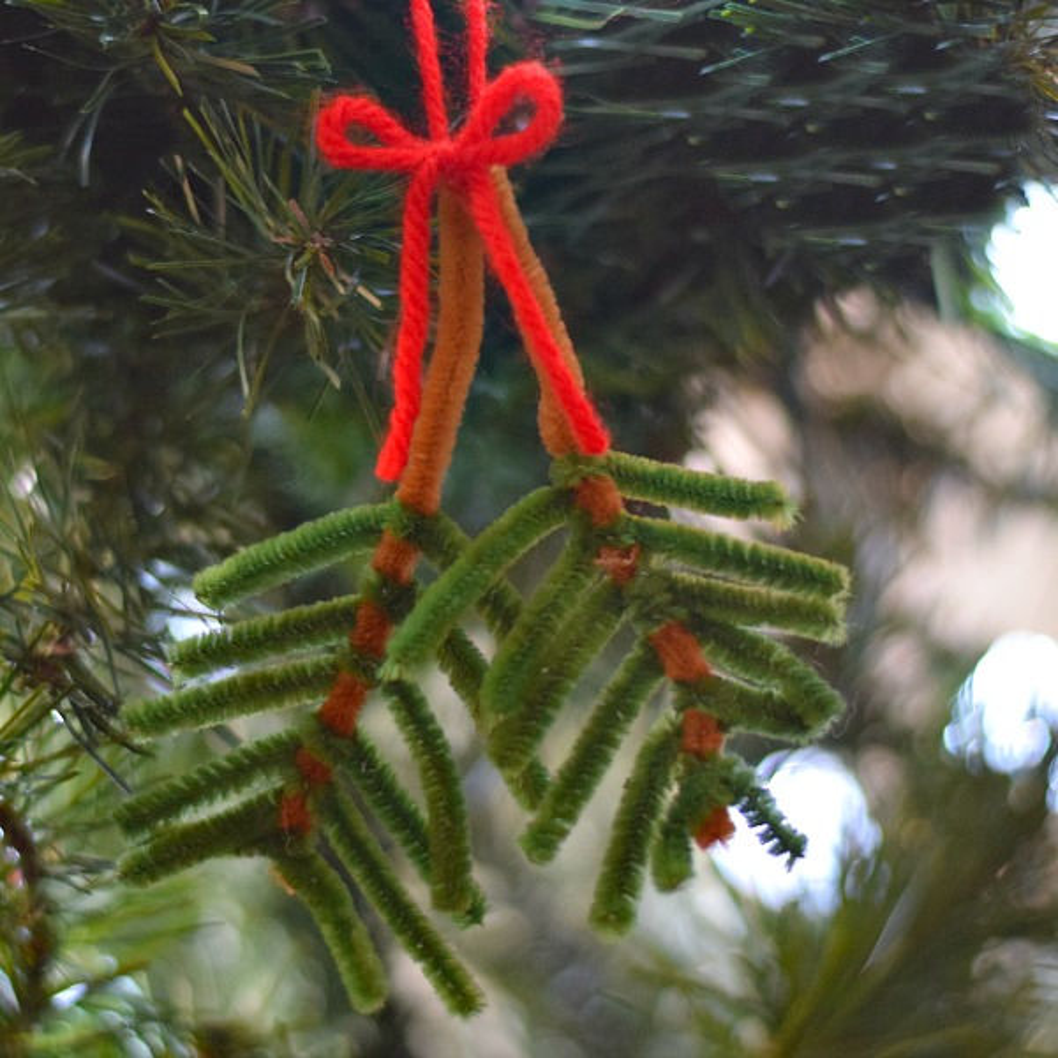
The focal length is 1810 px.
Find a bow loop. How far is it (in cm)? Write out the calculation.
Position in the image: (376, 127)
Edges: (318, 119), (425, 156)
Span in pixels = sqrt((425 - 318)^2 + (156 - 119)^2) = 113 px
True span: about 1.9 cm
Depth = focal length * true span / span in pixels = 1810 * 1.9 / 113 = 30.4 cm
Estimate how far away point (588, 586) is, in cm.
29.0
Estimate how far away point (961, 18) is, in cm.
35.5
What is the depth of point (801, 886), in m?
0.35
